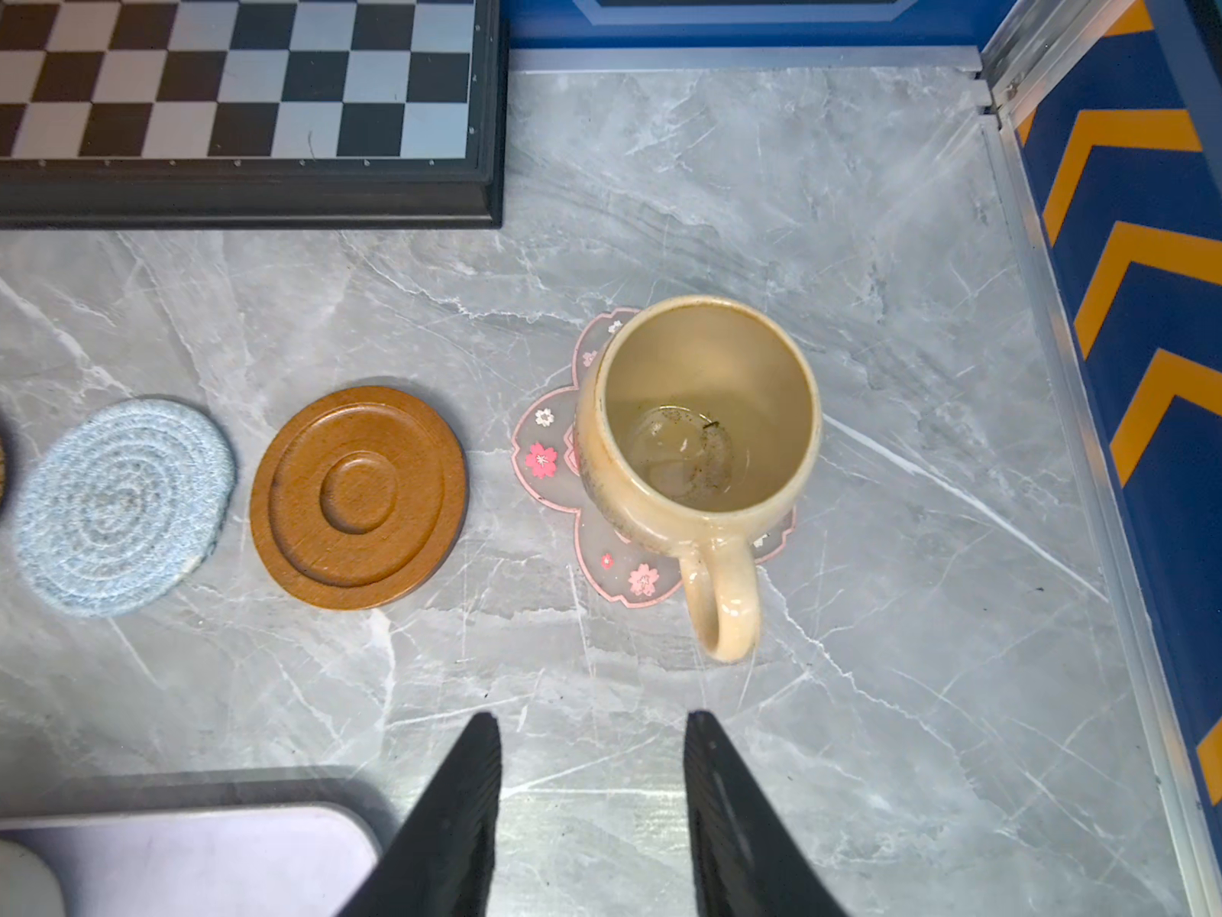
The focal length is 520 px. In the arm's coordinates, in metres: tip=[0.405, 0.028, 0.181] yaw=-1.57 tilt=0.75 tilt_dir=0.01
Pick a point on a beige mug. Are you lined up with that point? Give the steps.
Beige mug: at (700, 429)
Spot straight below the gripper: (587, 653)
Offset right in the picture ≈ 0.061 m
Offset up in the picture ≈ 0.107 m
Picture right, in the arm's axes = (cos(yaw), sin(yaw)) = (cos(-1.57), sin(-1.57)) = (0.001, -1.000)
Picture up, in the arm's axes = (-sin(yaw), cos(yaw)) = (1.000, 0.001)
Move = offset right × picture right + offset up × picture up = 0.061 × (0.001, -1.000) + 0.107 × (1.000, 0.001) = (0.107, -0.061) m
Target = tip + move = (0.405, 0.028) + (0.107, -0.061) = (0.512, -0.033) m
Length of the move = √(0.107² + (-0.061)²) = 0.123 m
Lined up (within 0.02 m)? 0.123 ≥ 0.02, so no
